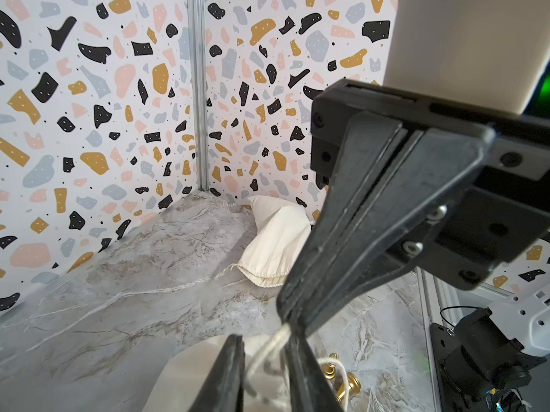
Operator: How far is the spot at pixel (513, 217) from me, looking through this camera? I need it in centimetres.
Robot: 9.0 centimetres
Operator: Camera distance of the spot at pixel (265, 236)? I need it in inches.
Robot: 20.3 inches
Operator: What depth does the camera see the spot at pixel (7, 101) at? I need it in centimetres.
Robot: 34.2 centimetres
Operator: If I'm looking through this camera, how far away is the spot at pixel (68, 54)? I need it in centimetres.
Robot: 39.8 centimetres
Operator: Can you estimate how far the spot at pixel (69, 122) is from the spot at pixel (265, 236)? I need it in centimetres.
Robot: 42.8 centimetres
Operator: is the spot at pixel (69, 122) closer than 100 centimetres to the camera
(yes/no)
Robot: yes
